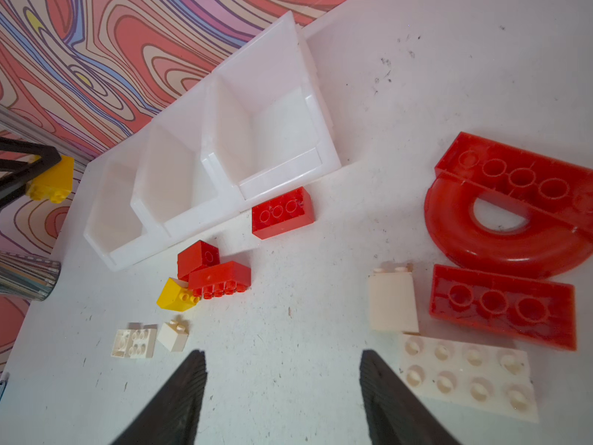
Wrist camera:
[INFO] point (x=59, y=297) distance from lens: 47cm
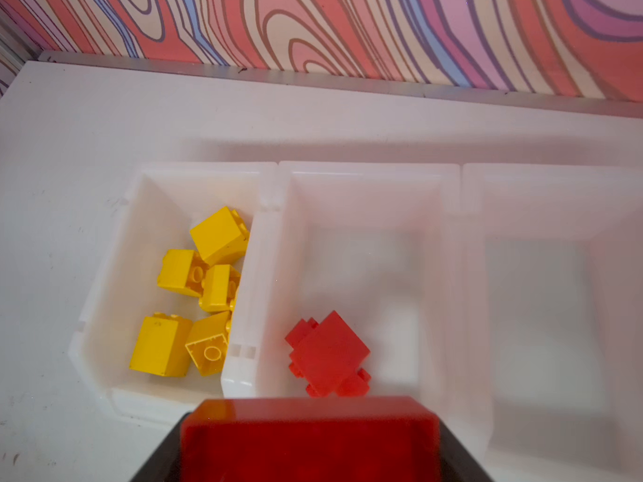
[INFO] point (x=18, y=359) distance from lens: 28cm
